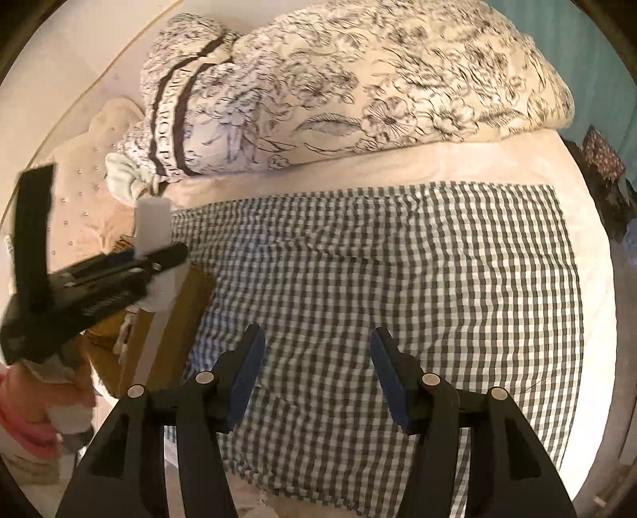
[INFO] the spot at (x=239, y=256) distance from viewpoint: 459 mm
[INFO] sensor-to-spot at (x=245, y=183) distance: 542 mm
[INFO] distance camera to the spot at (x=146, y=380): 310 mm
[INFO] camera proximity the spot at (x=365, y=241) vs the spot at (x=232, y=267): the spot at (x=365, y=241)
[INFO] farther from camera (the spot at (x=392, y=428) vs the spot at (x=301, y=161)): the spot at (x=301, y=161)
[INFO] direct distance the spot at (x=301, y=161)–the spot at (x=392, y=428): 500 mm
